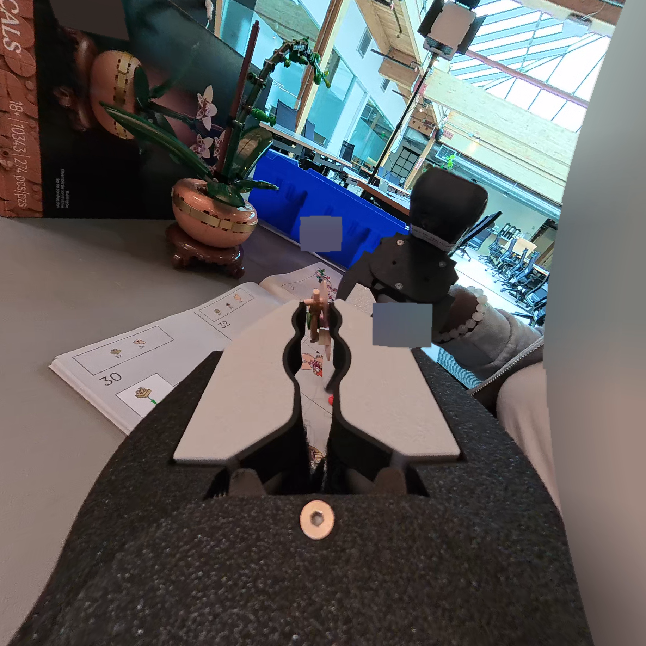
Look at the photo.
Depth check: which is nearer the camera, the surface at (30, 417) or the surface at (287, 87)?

The surface at (30, 417)

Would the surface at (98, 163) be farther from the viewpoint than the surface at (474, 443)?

Yes

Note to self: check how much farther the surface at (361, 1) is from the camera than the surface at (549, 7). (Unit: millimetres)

1616 millimetres

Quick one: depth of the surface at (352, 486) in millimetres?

173 millimetres

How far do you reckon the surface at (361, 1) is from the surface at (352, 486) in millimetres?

6902 millimetres

